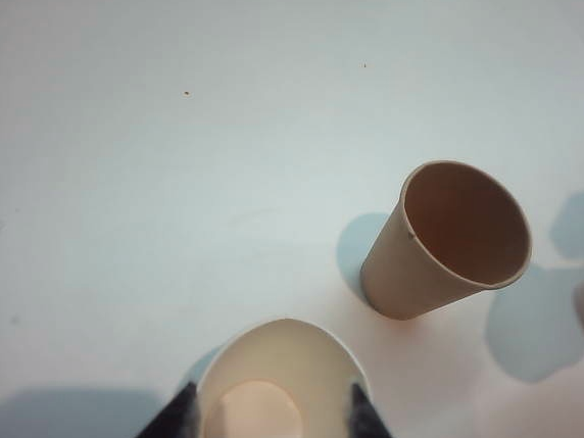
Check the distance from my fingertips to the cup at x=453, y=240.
8.9 in
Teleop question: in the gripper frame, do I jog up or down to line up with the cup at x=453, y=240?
down
